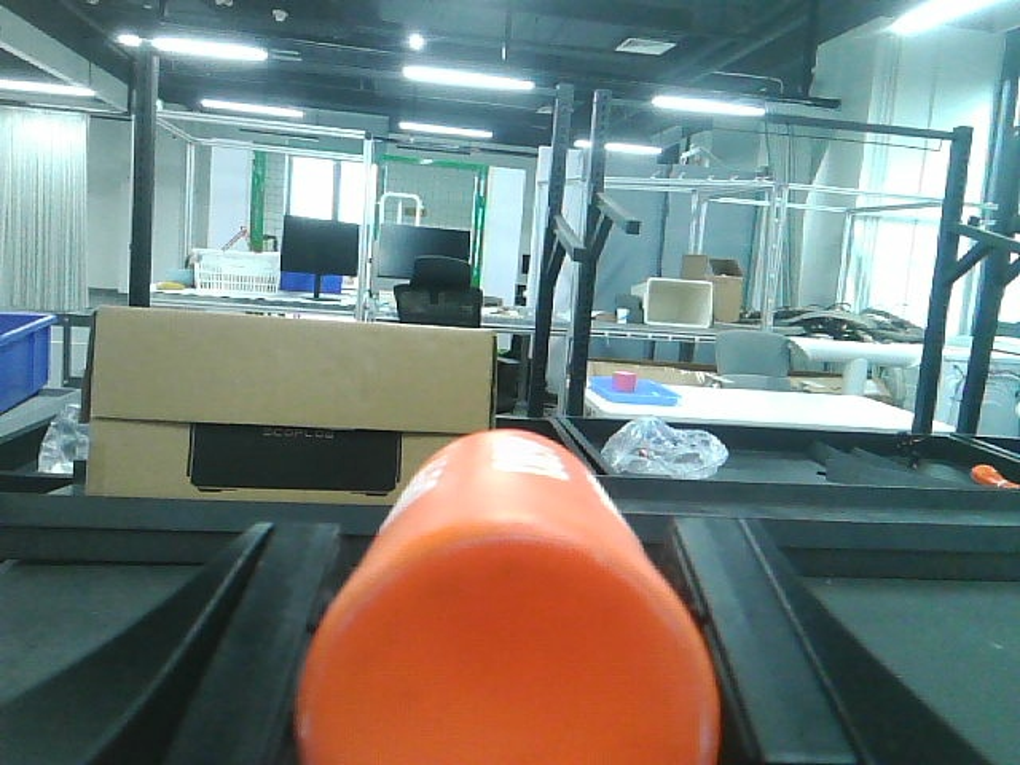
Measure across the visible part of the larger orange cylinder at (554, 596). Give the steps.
True size: about 3.6 cm
Edge pixels: (337, 596), (676, 596)
Size in the image = 676 - 337 = 339 px
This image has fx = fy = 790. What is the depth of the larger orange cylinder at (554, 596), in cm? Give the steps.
Depth = focal length * true size / size in the image = 790 * 3.6 / 339 = 8.4 cm
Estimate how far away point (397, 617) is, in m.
0.083
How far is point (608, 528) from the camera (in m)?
0.092
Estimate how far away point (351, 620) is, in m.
0.083
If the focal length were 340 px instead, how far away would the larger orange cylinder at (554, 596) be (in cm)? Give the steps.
Depth = focal length * true size / size in the image = 340 * 3.6 / 339 = 3.6 cm
